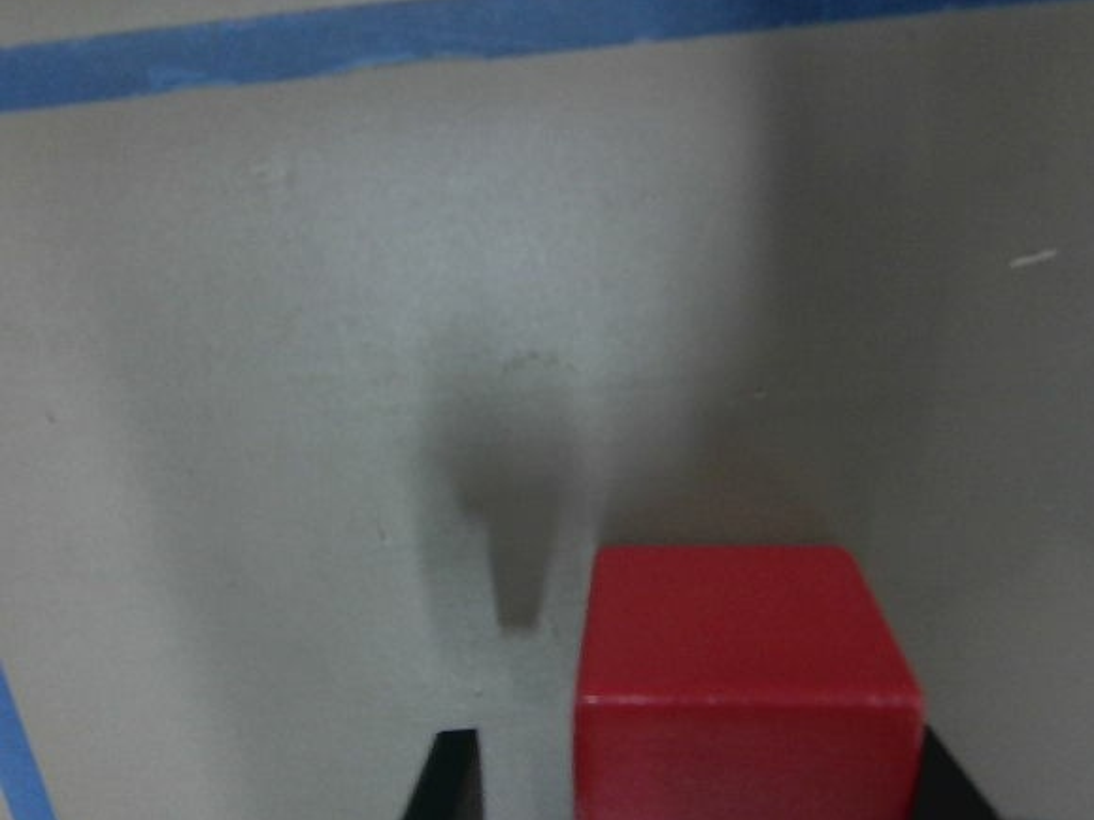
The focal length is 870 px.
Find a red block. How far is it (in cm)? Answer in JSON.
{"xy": [747, 709], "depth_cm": 11.9}
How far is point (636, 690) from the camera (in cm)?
12.1
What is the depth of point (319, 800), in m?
0.187
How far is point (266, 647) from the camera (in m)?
0.175
